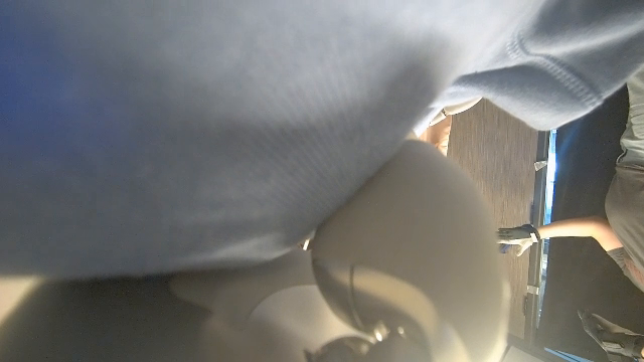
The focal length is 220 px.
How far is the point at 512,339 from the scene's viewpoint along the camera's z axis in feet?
6.154

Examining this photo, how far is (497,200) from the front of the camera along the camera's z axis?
1892mm

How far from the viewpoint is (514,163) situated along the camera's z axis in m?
1.778

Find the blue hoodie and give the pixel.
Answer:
[231,111]

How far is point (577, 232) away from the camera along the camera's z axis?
137.4 cm

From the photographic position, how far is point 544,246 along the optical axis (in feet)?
5.508

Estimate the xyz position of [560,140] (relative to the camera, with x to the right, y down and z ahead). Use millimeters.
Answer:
(1706, -300, 1563)

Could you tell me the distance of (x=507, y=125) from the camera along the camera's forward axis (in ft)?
5.881

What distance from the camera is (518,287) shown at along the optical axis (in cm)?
182.7

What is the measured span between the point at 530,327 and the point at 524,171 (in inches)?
45.60

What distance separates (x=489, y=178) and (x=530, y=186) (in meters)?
0.269

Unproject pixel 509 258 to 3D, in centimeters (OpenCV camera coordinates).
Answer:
(159.9, 55.8, 185.6)

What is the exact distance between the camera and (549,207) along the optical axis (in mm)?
1637
